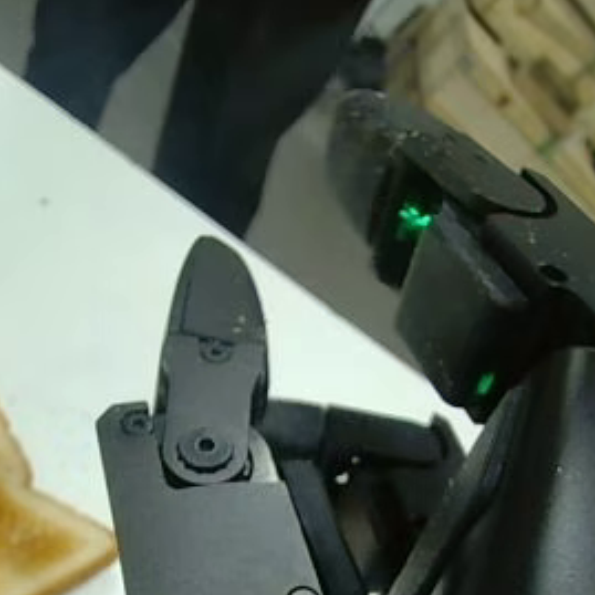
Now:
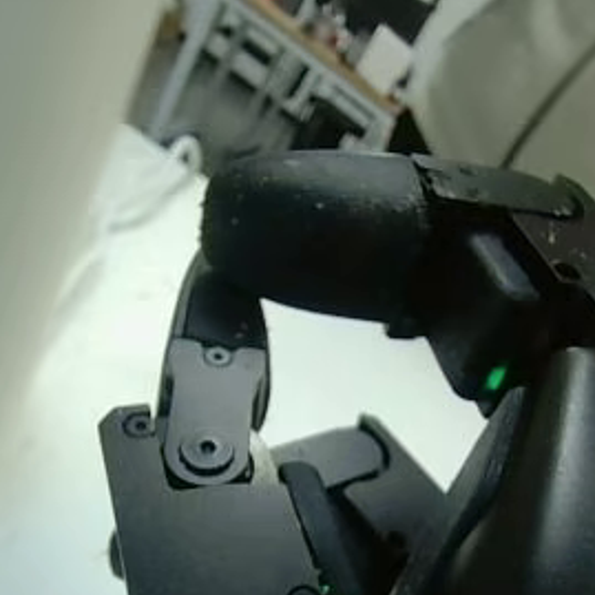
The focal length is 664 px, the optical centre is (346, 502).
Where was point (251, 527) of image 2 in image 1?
moved
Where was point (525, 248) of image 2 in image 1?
on the gripper
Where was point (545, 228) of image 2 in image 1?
on the gripper
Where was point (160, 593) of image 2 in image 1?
on the gripper
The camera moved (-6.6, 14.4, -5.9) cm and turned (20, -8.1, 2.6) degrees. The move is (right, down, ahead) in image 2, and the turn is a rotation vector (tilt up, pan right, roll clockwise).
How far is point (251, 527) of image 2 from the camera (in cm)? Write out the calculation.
Match in image 1: it moved, so can't triangulate
Depth by eye ≈ 8.0 cm
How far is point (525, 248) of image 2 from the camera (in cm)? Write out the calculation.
Match in image 1: it moves with the camera, so can't triangulate
Depth by eye ≈ 9.7 cm
